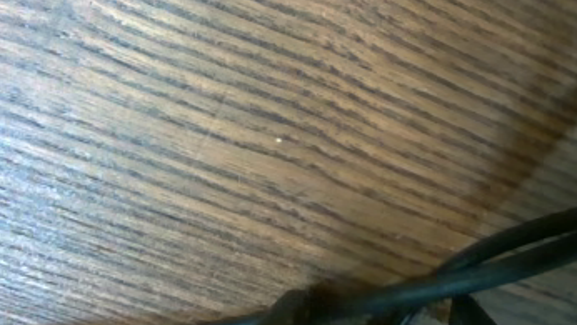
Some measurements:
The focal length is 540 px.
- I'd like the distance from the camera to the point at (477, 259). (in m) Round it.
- 0.10 m
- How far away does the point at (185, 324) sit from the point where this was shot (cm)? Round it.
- 11 cm
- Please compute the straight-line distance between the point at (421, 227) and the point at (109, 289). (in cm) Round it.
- 6 cm
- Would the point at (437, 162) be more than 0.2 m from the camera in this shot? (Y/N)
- N
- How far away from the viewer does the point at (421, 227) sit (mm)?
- 95 mm
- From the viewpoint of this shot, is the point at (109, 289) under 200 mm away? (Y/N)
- Y
